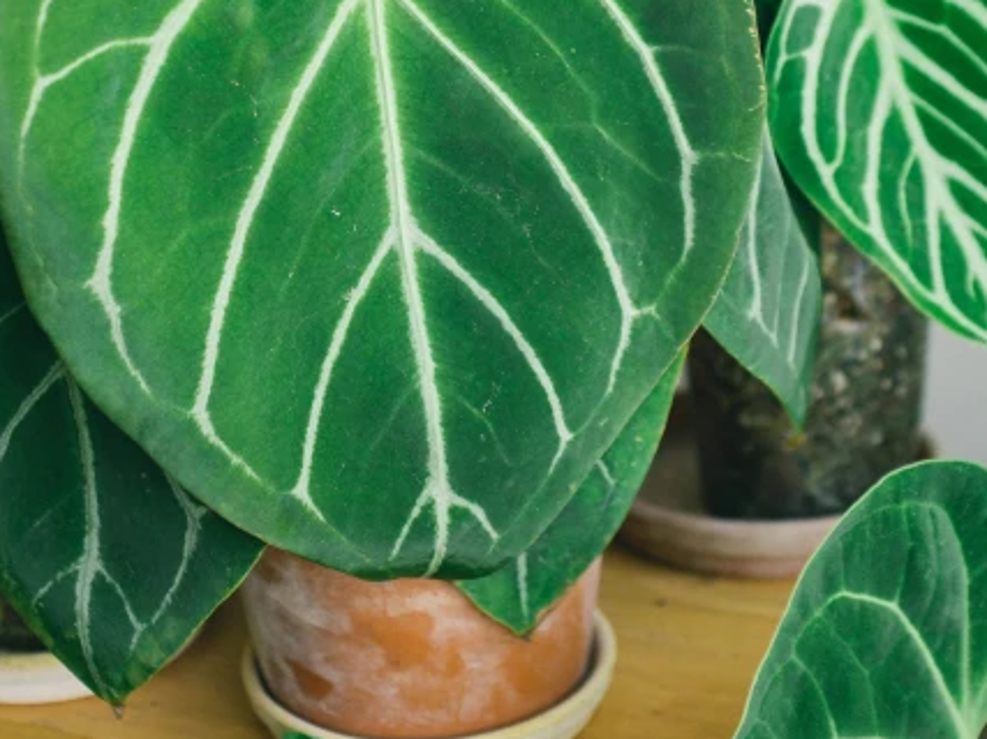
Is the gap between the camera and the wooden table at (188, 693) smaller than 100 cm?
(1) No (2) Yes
2
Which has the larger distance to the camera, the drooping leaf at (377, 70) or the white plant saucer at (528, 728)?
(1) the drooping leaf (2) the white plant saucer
2
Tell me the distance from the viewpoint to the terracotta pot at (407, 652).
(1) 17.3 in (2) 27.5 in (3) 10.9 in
2
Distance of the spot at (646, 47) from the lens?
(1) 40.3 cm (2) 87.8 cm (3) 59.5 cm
3
